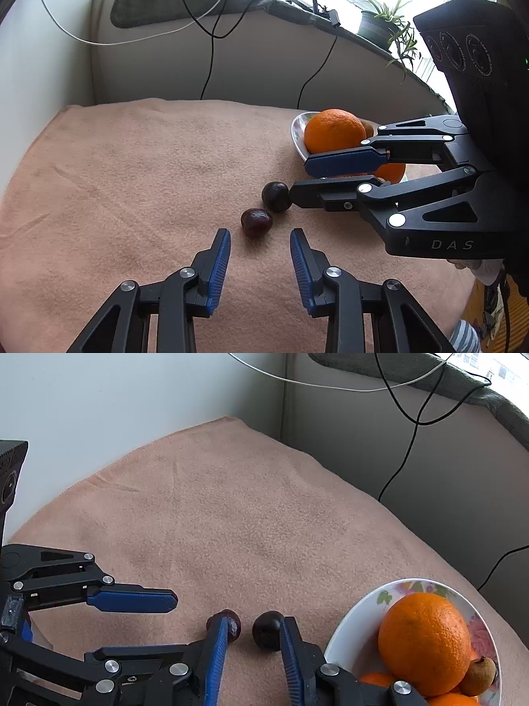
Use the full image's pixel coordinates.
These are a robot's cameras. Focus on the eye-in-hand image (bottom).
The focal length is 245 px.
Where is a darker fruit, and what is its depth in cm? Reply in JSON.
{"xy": [267, 630], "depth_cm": 15.6}
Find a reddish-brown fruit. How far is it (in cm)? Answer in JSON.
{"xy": [234, 621], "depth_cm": 16.3}
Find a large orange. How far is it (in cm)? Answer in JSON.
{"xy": [424, 644], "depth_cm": 10.0}
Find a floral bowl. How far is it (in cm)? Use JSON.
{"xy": [351, 616], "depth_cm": 14.7}
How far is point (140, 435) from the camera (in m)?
0.291
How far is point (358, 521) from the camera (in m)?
0.233
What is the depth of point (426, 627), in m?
0.103
